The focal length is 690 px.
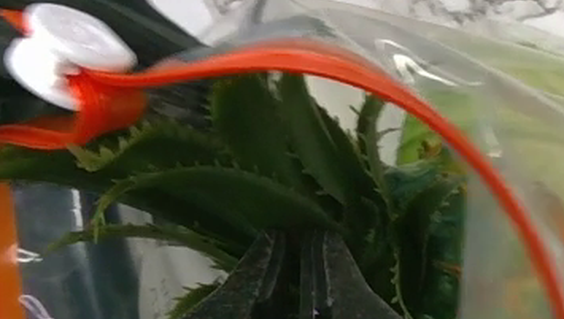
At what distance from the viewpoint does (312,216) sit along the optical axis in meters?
0.15

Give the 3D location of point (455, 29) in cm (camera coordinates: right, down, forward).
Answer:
(9.6, -7.2, 37.4)

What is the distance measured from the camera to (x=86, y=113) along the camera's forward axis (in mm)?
112

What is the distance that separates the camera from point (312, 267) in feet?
0.40

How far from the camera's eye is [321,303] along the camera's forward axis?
10.3 centimetres

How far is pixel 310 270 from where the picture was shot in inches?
4.76

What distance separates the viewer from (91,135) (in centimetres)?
12.0

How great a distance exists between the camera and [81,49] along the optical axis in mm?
109

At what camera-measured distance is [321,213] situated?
150mm

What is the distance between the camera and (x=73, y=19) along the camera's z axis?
0.11 metres
